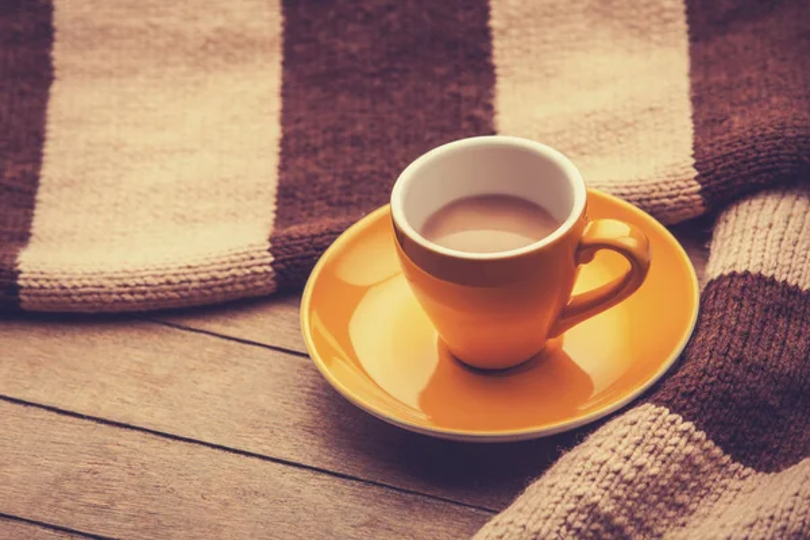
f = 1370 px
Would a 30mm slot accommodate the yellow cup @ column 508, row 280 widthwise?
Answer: No
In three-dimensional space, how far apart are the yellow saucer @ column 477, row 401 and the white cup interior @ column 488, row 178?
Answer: 7.3cm or so.
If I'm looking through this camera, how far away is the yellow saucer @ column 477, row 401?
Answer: Maybe 43.5cm.
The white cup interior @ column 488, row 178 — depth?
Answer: I'd say 45.1cm.
